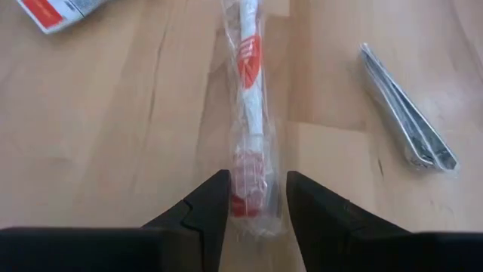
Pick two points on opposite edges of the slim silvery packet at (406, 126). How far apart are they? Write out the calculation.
Physical span ≈ 7.0 cm
Edges: (362, 72), (441, 170)
Span in the image = √((441 − 362)² + (170 − 72)²) = 126 px
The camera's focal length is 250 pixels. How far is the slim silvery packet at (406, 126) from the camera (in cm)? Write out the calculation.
Depth = focal length × physical span / span in the image = 250 × 7.0 / 126 = 13.9 cm
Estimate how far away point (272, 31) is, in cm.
15.7
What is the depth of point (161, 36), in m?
0.143
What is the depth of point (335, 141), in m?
0.132
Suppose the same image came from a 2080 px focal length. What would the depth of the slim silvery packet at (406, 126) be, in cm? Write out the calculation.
Depth = focal length × physical span / span in the image = 2080 × 7.0 / 126 = 115.6 cm
